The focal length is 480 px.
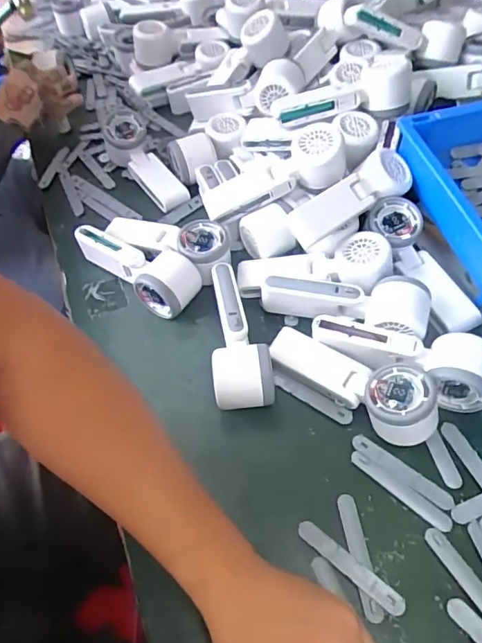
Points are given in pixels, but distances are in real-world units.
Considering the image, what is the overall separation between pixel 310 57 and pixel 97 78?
15.08 inches

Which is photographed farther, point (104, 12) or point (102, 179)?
point (104, 12)

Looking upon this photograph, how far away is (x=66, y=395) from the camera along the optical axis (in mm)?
323

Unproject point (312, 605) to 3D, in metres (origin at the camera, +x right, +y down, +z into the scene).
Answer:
(0.045, 0.177, 0.292)

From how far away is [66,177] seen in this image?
0.689 m

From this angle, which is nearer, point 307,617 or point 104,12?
point 307,617

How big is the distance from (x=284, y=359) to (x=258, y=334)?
0.053 meters

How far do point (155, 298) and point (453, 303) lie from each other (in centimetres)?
31.6

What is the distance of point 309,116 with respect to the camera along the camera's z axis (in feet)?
1.979

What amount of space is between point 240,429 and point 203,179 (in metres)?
0.316

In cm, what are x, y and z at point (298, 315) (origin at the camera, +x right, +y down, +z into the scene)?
(6.2, -0.6, 52.0)

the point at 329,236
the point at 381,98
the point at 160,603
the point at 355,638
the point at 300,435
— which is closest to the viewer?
the point at 355,638

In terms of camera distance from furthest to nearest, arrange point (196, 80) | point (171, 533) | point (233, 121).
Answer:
point (196, 80) > point (233, 121) > point (171, 533)

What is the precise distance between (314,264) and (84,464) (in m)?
0.324

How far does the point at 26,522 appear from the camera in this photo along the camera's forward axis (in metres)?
0.455

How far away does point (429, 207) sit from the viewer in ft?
1.941

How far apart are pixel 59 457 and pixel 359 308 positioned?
1.024 feet

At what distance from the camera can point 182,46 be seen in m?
0.784

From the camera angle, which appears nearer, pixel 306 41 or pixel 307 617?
pixel 307 617

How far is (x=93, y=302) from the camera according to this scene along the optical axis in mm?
558

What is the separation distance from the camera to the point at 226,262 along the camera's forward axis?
53.6 centimetres

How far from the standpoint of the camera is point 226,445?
0.453m

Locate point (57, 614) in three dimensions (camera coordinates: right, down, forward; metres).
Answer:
(-0.160, 0.255, 0.405)
